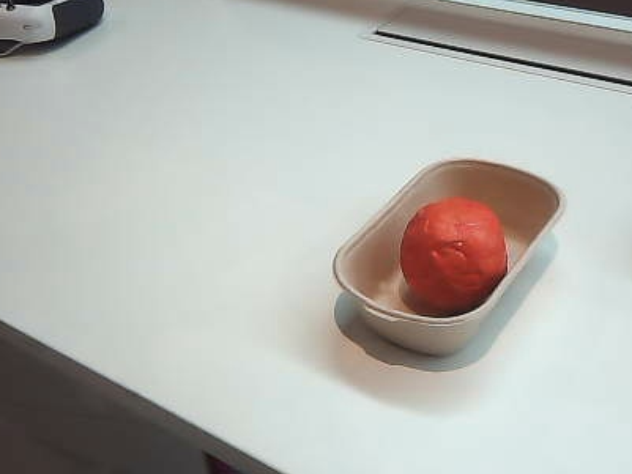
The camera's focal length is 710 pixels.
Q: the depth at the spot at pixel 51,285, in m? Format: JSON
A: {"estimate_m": 0.552}
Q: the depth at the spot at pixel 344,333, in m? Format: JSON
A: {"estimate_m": 0.486}
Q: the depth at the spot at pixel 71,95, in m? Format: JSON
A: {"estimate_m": 0.809}
